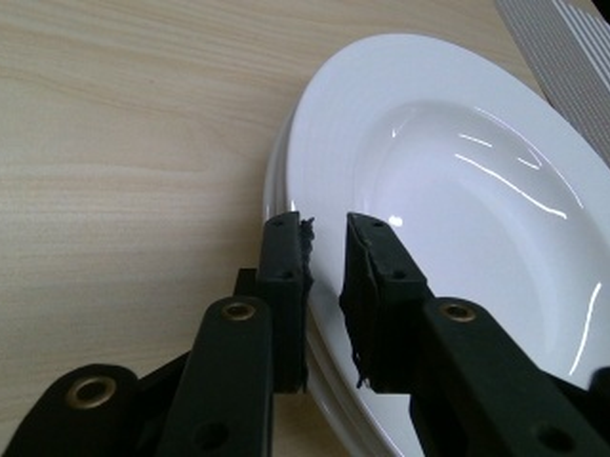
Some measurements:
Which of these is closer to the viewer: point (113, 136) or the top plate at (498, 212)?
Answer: point (113, 136)
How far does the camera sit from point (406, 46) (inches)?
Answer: 7.9
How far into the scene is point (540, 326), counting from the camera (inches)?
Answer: 8.1
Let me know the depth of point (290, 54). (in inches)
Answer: 9.1
